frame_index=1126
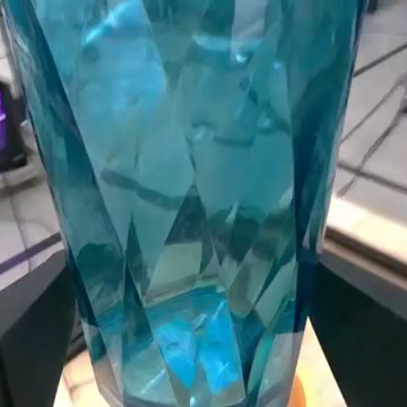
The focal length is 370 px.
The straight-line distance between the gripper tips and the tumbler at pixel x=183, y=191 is 4.4 centimeters.
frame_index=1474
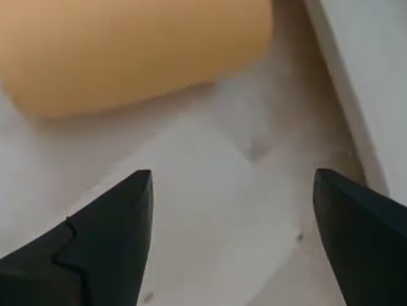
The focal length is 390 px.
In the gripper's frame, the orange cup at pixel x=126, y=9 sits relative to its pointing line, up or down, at 4.5 centimeters up.
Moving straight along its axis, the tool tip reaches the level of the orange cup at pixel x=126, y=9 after 4.7 centimeters.
